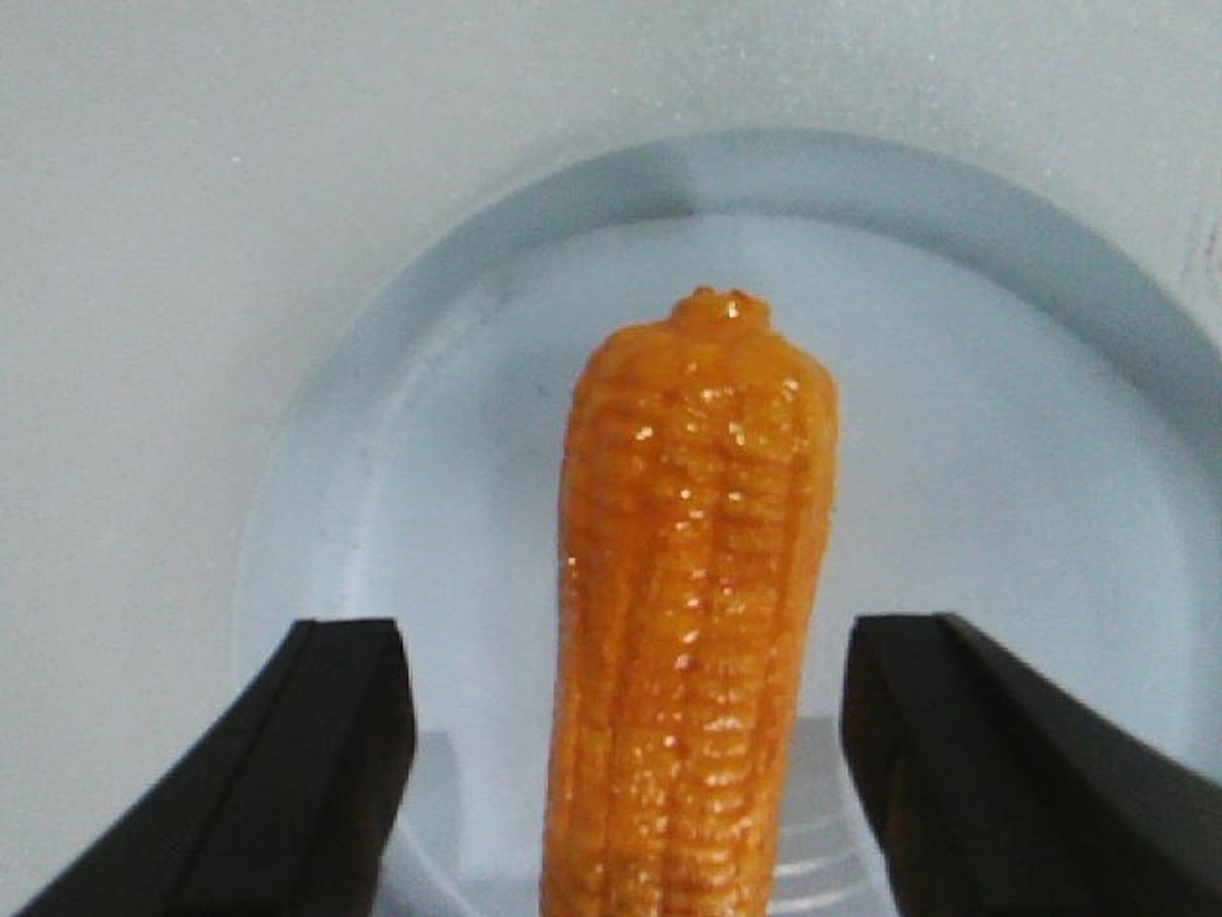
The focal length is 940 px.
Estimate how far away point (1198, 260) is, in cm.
16.0
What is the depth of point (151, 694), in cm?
19.0
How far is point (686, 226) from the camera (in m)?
0.17
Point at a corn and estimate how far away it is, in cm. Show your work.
Pixel: (697, 633)
Edge pixels: (561, 598), (812, 611)
Span in pixels = √((812 − 561)² + (611 − 598)²) = 251 px
True span ≈ 3.6 cm
Distance = focal length × true span / span in pixels = 940 × 3.6 / 251 = 13.5 cm
